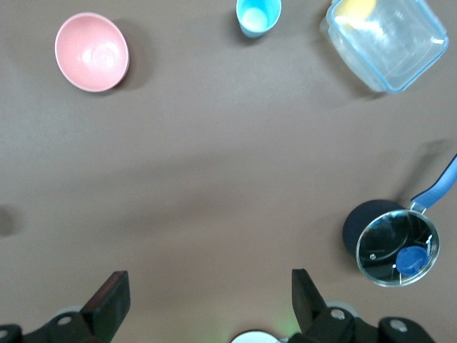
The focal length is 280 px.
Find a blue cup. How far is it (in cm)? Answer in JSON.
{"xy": [258, 16], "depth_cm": 54.0}
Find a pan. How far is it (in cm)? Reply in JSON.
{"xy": [391, 243], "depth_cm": 59.9}
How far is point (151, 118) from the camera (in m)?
0.58
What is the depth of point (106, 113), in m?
0.58
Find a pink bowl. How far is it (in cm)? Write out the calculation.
Position in the image: (92, 51)
Edge pixels: (66, 78), (117, 27)
Span in pixels = sqrt((117 - 66)^2 + (78 - 27)^2) = 72 px
Actual span ≈ 13.6 cm
Depth = focal length * actual span / span in pixels = 280 * 13.6 / 72 = 52.9 cm
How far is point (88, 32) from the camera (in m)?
0.52
